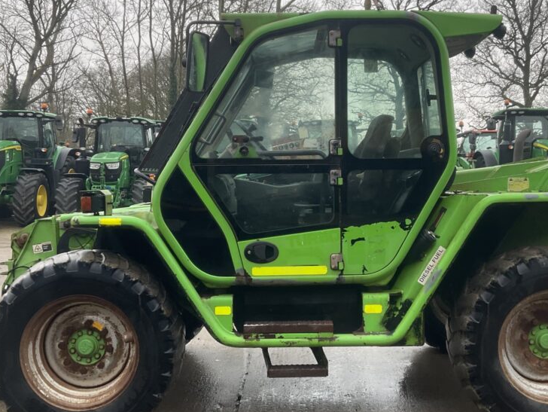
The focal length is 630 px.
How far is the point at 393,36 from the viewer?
11.5 ft

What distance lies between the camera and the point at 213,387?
13.9 feet

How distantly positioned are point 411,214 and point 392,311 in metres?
0.55

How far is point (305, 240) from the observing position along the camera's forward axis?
138 inches

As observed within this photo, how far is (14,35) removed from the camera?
26.0 meters

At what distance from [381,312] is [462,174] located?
4.62ft

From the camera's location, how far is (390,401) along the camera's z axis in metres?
3.95

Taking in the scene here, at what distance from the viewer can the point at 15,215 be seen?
13.8 m

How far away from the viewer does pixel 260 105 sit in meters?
3.50

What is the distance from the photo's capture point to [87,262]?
3.41 metres

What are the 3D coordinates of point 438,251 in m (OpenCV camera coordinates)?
(0.90, 0.25, 3.41)

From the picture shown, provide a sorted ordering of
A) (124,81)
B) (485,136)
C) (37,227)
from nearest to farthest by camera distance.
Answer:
(37,227) < (485,136) < (124,81)

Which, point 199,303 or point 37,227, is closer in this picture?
point 199,303

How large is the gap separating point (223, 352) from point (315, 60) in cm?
262

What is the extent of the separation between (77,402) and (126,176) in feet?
37.1

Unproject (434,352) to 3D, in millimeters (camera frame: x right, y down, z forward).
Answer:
(1268, 1152, 4922)

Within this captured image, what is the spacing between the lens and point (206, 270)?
3.53m

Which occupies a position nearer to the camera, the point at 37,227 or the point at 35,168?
the point at 37,227

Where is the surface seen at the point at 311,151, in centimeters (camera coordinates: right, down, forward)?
(21, -30, 348)

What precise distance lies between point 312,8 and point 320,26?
713 inches

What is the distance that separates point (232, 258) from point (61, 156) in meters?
13.3

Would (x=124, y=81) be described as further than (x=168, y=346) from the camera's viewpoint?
Yes

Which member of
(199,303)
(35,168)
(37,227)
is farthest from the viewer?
(35,168)
